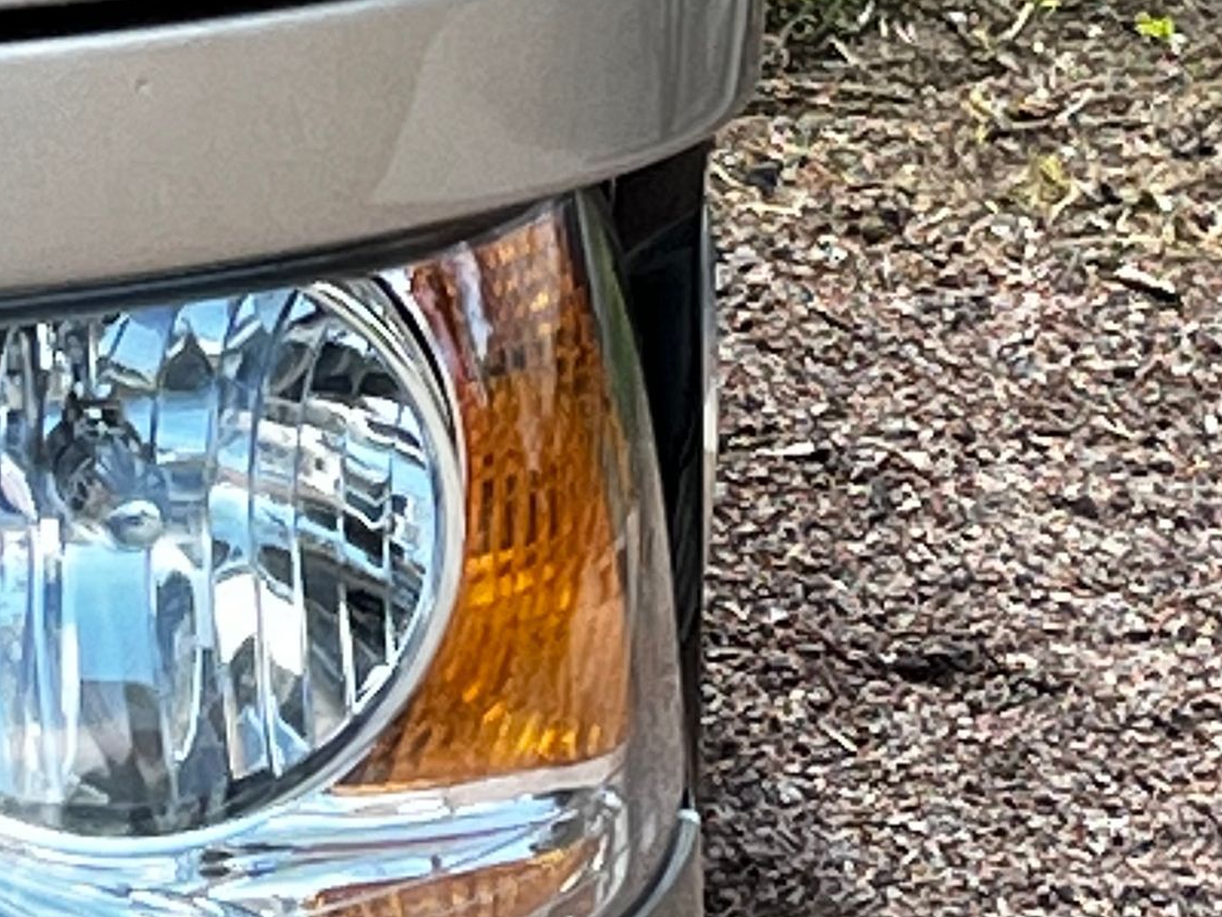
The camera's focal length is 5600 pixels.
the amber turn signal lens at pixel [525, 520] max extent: 0.19 m
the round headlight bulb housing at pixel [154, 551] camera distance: 1.88 m
